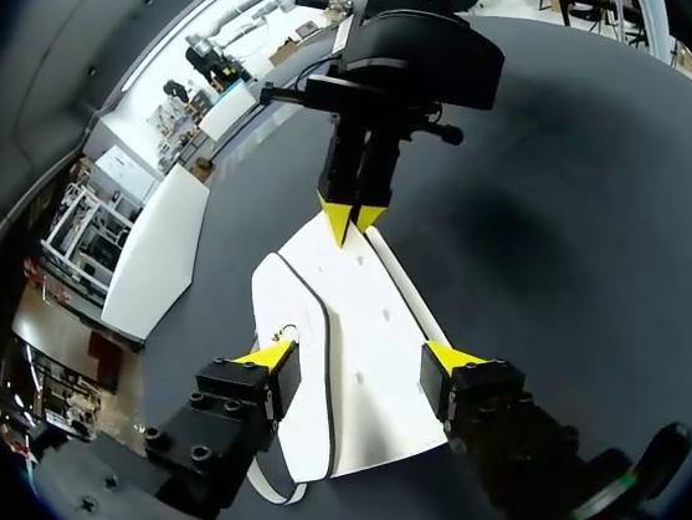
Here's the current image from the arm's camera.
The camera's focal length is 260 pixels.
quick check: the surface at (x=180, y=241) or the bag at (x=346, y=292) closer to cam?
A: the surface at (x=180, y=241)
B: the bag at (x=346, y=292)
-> B
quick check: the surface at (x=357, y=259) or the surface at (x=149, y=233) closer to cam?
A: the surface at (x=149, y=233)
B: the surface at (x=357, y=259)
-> B
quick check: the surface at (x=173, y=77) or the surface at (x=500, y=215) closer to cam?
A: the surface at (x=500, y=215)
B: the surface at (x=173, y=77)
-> A
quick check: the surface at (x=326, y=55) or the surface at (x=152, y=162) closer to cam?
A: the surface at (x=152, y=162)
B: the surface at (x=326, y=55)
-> B
